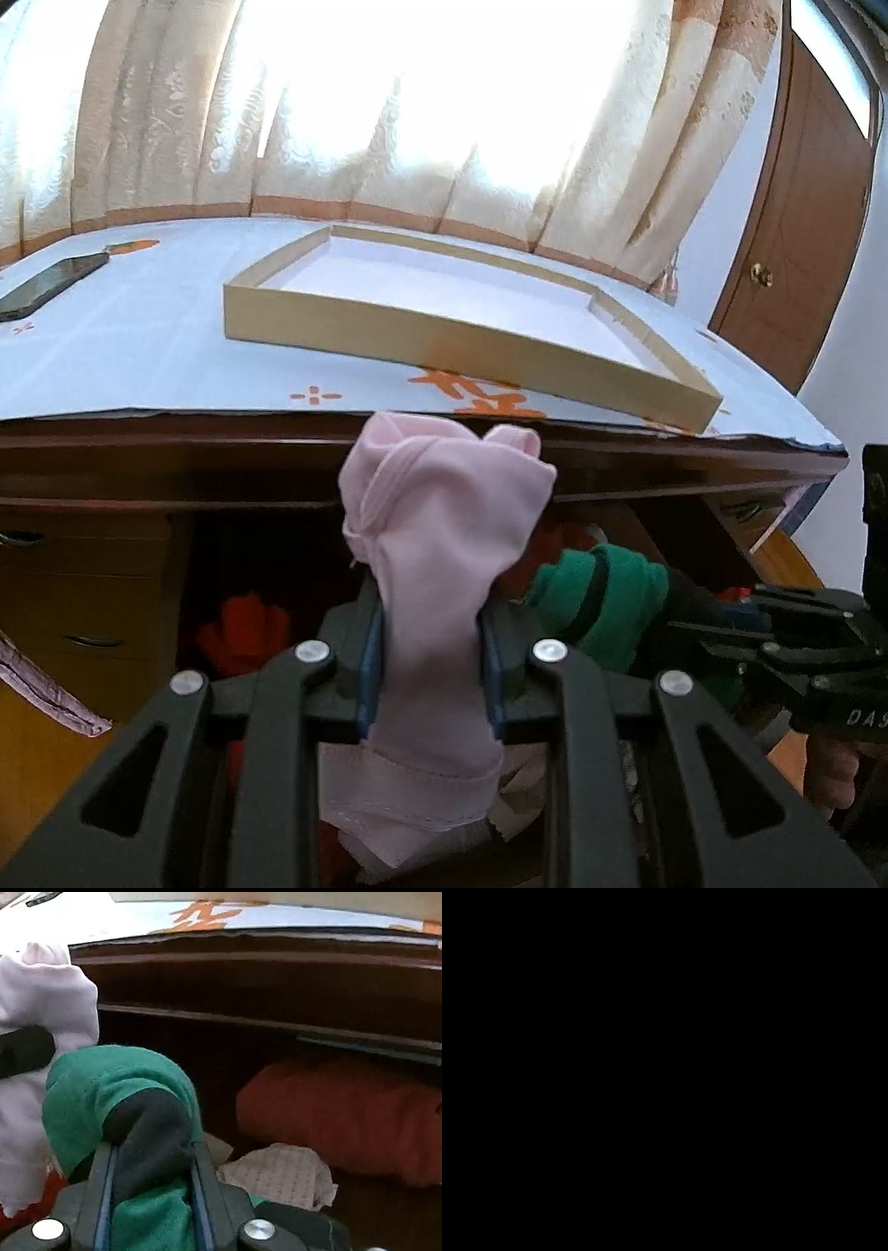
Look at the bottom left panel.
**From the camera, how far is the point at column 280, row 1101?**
24.3 centimeters

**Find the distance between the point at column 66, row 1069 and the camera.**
11.7 centimeters

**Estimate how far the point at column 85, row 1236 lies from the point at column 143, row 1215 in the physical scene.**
1.8 centimeters

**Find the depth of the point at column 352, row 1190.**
22.2 centimeters

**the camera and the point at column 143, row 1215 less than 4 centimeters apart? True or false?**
false

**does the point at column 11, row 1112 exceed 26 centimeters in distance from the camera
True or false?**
false

